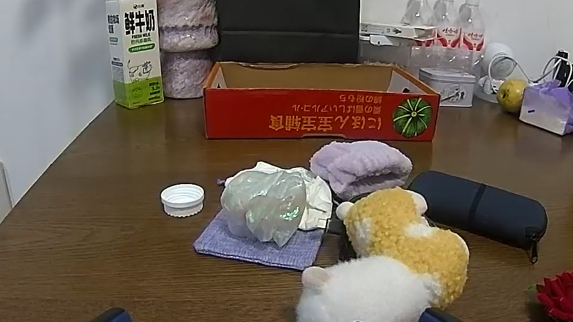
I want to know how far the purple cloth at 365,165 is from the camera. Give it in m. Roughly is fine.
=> 0.41 metres
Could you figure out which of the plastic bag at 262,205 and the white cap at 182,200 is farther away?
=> the white cap
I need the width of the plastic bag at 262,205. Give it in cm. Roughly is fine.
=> 7 centimetres
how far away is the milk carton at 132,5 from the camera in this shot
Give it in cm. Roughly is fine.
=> 69 centimetres
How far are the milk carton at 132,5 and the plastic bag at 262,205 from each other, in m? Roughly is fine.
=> 0.54 metres
